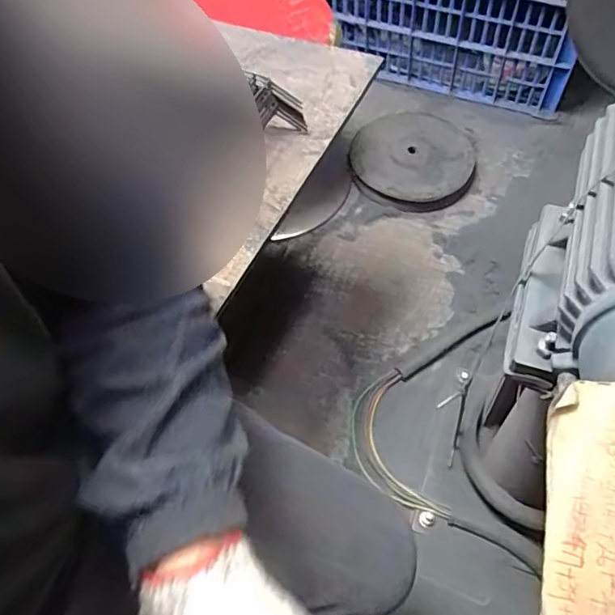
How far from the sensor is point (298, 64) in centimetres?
72.1

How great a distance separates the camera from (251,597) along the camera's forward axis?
0.316m

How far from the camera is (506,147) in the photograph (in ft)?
4.391

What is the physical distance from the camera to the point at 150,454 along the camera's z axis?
331mm

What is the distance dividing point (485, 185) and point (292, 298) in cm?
54.1

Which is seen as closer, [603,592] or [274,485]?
[603,592]

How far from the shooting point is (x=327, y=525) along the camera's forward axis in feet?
1.686

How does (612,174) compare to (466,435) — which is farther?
(466,435)

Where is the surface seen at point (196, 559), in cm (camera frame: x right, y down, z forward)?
(-5.7, 13.3, 31.1)

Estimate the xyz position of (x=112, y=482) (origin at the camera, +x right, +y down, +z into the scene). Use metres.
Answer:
(-0.105, 0.096, 0.327)

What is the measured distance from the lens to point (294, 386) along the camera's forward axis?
3.388ft

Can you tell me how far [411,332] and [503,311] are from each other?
0.632 ft

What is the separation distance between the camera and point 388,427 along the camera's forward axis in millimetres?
988

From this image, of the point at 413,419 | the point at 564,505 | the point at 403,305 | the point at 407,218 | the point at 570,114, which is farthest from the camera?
the point at 570,114

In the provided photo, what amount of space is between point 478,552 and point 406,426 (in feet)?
0.751

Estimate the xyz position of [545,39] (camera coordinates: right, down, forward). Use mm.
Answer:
(577, -651, 1271)

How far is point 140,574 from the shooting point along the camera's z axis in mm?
334

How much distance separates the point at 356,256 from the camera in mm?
1182

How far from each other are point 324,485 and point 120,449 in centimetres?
25.2

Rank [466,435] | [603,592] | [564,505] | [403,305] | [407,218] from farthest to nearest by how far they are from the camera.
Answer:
[407,218], [403,305], [466,435], [564,505], [603,592]

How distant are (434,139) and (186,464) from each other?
1.160m

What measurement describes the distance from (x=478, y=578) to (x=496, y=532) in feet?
0.231

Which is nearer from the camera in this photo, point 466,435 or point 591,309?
point 591,309
